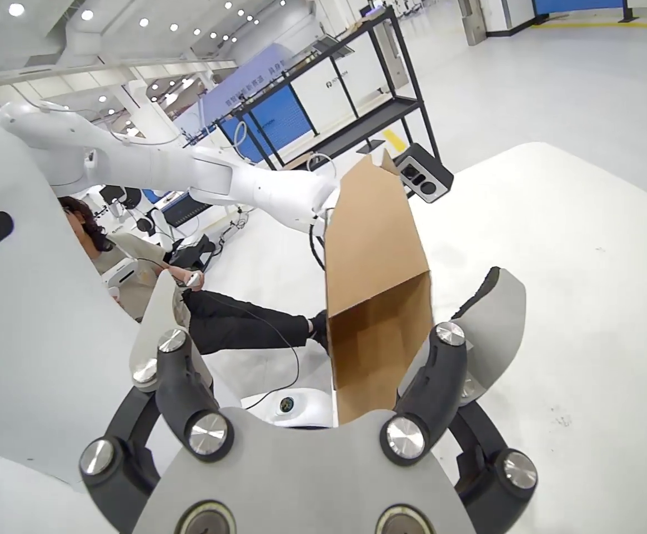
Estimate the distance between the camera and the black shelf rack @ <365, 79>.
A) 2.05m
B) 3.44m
B
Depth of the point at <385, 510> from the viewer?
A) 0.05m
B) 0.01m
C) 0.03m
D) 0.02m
A
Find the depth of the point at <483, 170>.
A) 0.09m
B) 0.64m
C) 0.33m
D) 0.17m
B
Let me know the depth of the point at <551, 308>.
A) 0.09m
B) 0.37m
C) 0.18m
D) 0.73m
B
